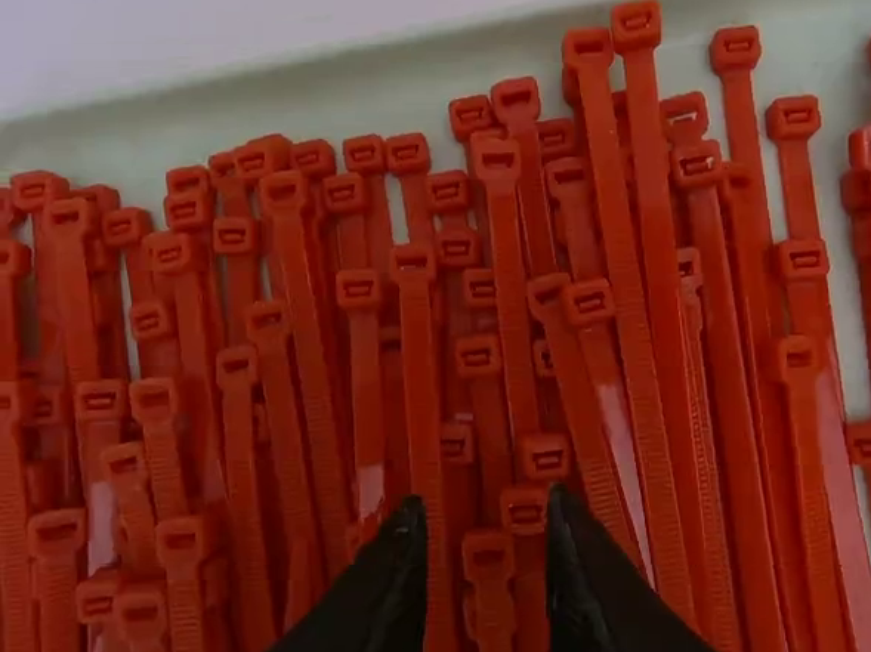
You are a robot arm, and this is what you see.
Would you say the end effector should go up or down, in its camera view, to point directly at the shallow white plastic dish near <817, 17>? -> Up
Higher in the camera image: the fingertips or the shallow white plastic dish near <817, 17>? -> The shallow white plastic dish near <817, 17>
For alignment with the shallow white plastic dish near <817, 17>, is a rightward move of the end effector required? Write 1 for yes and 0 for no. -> 1
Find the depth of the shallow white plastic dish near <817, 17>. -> About 12.3 centimetres
